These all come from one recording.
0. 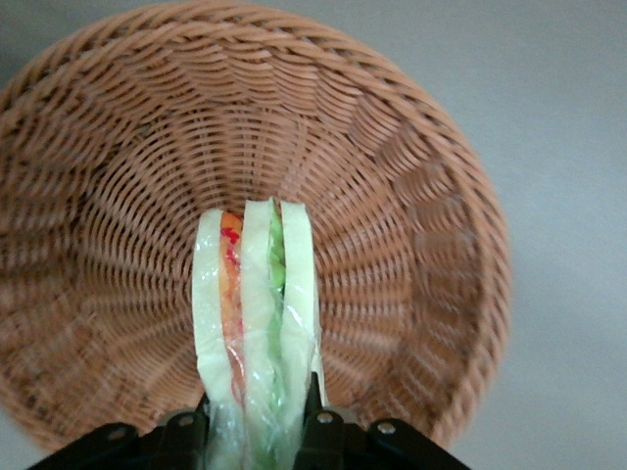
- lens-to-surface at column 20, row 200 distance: 20.3 centimetres
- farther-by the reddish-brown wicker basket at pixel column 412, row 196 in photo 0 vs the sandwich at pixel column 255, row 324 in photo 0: 7.3 centimetres
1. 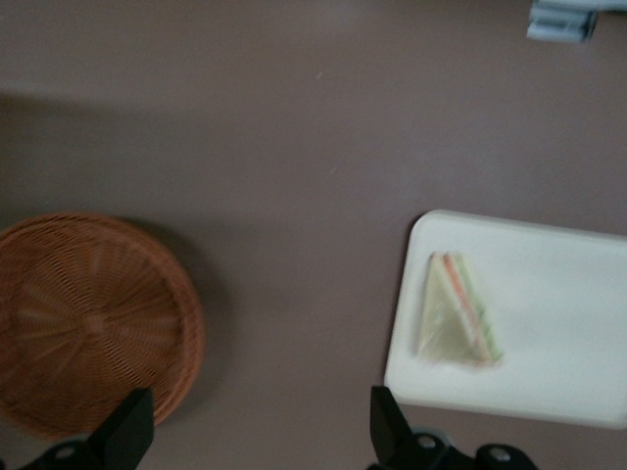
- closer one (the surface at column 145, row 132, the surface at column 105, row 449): the surface at column 105, row 449
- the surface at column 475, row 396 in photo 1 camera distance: 53.3 centimetres
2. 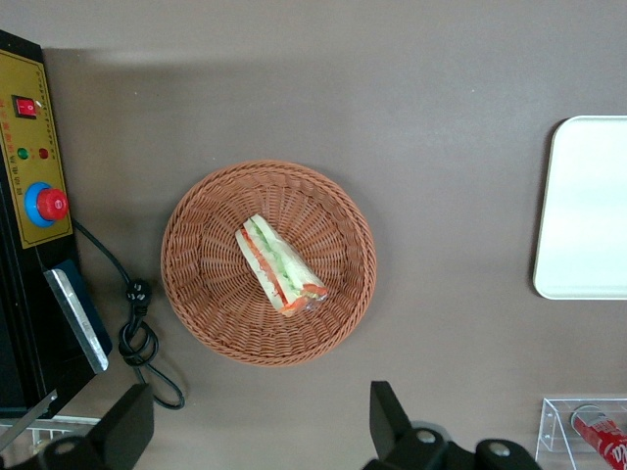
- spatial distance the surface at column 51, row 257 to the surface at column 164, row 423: 32.7 centimetres
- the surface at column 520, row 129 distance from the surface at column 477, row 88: 8.5 centimetres
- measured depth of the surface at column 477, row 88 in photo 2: 51.7 centimetres
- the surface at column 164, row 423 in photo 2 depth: 63.2 centimetres
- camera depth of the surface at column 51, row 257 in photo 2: 50.4 centimetres
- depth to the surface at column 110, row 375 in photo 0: 25.0 centimetres
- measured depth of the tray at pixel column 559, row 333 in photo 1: 53.0 centimetres
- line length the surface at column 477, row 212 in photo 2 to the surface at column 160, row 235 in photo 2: 46.9 centimetres
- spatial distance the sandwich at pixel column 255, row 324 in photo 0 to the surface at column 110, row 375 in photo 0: 17.0 centimetres
